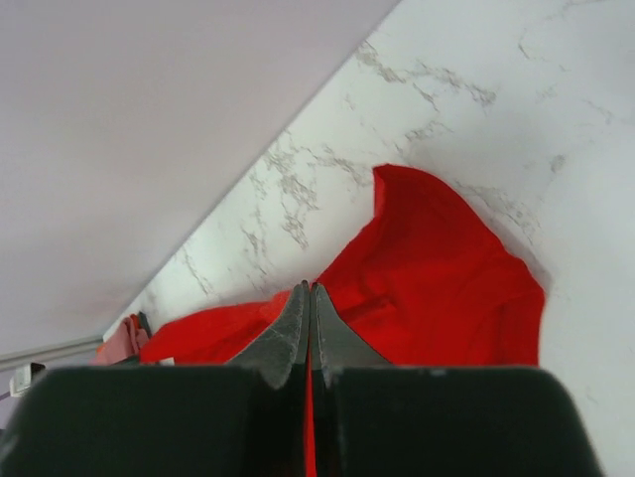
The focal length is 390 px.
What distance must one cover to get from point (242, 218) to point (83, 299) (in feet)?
1.296

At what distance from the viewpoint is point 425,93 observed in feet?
1.101

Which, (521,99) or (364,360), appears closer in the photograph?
(364,360)

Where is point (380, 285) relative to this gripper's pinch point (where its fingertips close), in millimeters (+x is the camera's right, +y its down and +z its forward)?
(60, 20, 197)

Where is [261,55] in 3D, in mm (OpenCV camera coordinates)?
(-49, -165, 347)

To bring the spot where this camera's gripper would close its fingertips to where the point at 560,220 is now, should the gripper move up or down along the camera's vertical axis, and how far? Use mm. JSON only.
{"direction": "up", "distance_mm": 34}

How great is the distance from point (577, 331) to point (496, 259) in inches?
2.78

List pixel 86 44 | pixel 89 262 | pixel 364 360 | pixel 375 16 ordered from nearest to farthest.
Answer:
pixel 364 360
pixel 86 44
pixel 375 16
pixel 89 262

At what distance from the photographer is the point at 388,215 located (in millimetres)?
336

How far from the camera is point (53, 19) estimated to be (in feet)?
0.828

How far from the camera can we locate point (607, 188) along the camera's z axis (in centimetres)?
25.1

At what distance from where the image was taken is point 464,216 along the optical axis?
12.11 inches

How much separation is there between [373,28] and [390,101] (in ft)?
0.245

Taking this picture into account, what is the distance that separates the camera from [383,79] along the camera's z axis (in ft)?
1.192

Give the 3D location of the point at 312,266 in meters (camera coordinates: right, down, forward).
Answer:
(-0.004, 0.031, 0.440)

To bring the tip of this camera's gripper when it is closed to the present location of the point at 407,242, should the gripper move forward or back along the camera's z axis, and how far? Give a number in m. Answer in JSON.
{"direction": "forward", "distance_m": 0.183}

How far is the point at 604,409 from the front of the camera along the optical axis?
257 mm

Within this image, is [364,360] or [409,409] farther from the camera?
[364,360]

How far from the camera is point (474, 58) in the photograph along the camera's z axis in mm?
305

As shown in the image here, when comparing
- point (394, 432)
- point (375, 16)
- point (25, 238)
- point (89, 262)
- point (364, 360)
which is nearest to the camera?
point (394, 432)

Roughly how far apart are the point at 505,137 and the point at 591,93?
0.058 meters

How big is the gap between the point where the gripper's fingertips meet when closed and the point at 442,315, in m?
0.201

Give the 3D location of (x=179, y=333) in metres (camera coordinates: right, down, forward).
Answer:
(-0.214, 0.147, 0.607)

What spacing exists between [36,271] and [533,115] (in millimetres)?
630

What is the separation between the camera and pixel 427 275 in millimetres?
322

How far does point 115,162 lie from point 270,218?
18.2 centimetres
